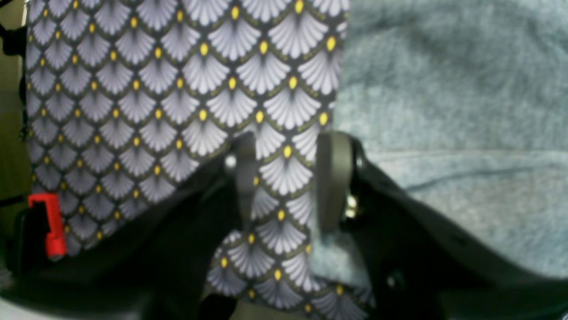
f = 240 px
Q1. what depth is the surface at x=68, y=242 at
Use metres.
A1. 0.211

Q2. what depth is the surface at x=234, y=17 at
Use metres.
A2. 0.143

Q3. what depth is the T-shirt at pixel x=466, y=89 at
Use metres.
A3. 0.103

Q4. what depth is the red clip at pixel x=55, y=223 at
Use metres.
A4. 0.207

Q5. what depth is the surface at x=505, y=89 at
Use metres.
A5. 0.101

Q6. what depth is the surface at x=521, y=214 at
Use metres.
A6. 0.104

